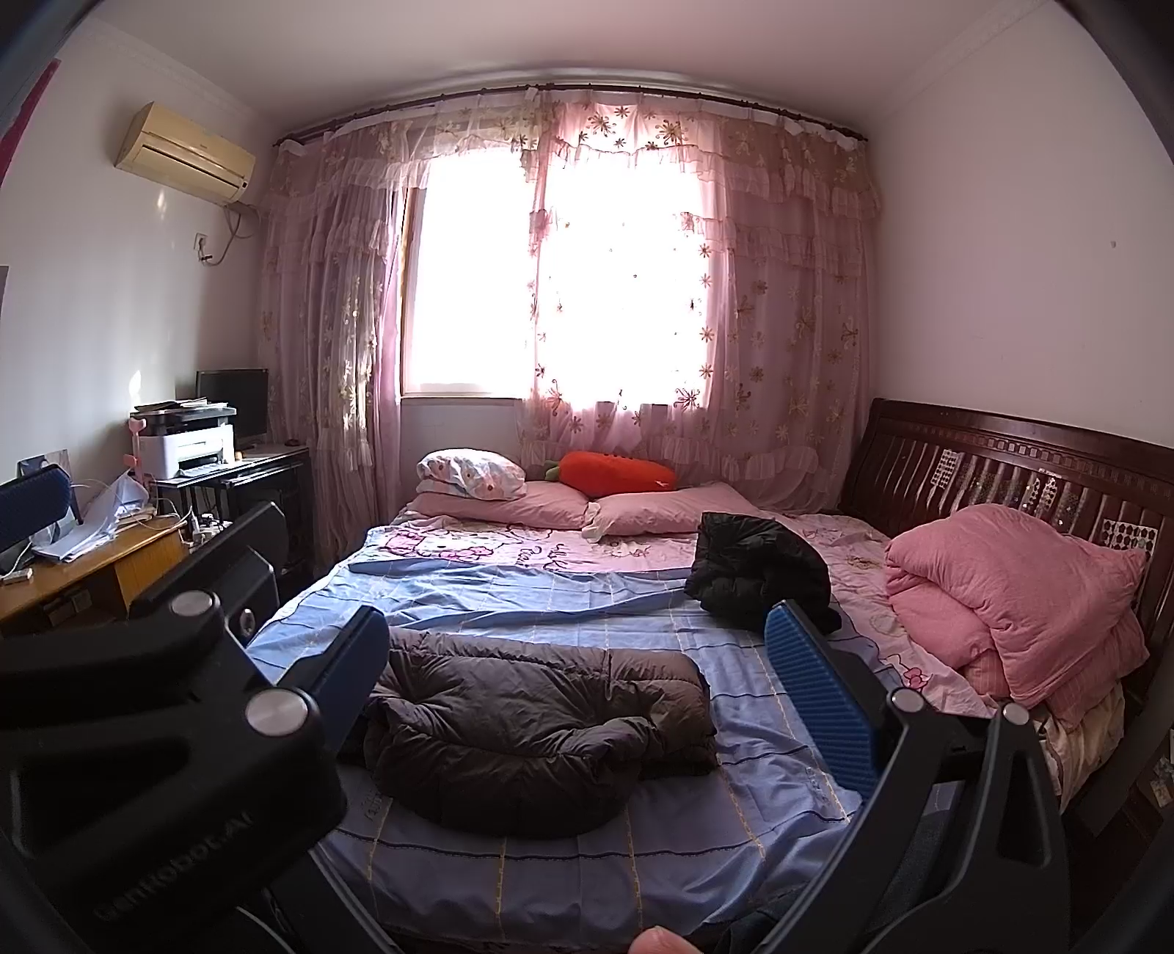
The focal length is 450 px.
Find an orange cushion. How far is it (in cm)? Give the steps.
Pixel: (596, 475)
Opposite edges: (559, 469), (675, 487)
Apparent size = sqrt((675 - 559)^2 + (487 - 469)^2) = 117 px
Physical size: about 48.5 cm
Distance = focal length * physical size / apparent size = 450 * 48.5 / 117 = 186.5 cm
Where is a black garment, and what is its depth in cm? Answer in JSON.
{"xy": [752, 564], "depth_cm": 94.5}
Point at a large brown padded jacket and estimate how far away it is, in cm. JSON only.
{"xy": [491, 737], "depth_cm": 45.9}
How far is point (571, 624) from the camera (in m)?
0.96
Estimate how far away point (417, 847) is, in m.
0.37
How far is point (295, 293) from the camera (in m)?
1.78
